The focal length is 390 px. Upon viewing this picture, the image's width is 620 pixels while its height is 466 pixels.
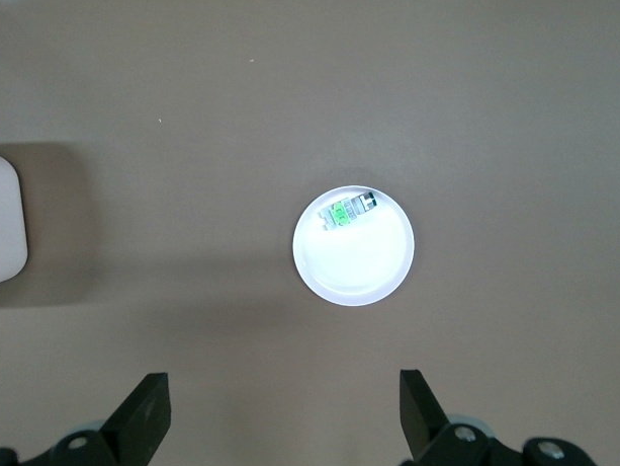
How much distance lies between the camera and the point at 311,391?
0.64 metres

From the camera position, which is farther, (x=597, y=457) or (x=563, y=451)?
(x=597, y=457)

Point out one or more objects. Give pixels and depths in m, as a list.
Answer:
- pink plate [354,286]: 0.615 m
- green-centred switch [346,212]: 0.579 m

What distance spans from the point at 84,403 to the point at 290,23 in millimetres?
692

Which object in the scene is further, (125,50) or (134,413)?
(125,50)

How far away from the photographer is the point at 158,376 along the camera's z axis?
15.1cm

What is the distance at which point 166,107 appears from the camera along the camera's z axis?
59.8 centimetres

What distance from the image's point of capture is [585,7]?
0.57m

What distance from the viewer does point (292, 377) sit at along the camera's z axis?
634 millimetres

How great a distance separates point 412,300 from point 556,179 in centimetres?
29.0

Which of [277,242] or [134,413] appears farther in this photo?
[277,242]

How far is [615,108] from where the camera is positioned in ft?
1.93

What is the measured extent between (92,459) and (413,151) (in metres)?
0.57

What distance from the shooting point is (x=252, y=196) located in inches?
23.95

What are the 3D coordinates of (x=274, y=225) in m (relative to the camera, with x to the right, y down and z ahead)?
(-0.055, -0.012, 0.612)

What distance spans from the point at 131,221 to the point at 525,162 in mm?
618

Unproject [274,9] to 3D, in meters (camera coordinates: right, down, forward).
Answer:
(-0.053, -0.333, 0.582)

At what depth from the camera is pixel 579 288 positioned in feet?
2.01
